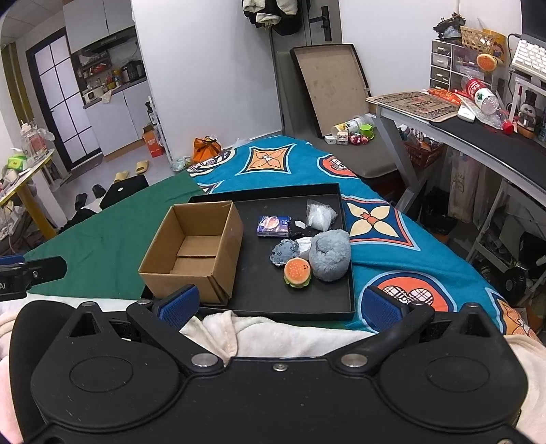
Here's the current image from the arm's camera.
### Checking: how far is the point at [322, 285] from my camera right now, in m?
Looks like 0.423 m.

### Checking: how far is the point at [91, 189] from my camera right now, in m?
Looks like 1.853 m.

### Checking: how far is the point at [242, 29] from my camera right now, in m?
Looks like 1.252 m.

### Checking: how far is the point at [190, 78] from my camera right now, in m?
Looks like 1.325 m.

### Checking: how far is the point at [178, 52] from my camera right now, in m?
Looks like 1.185 m.

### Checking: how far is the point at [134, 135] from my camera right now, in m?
Looks like 2.215 m.

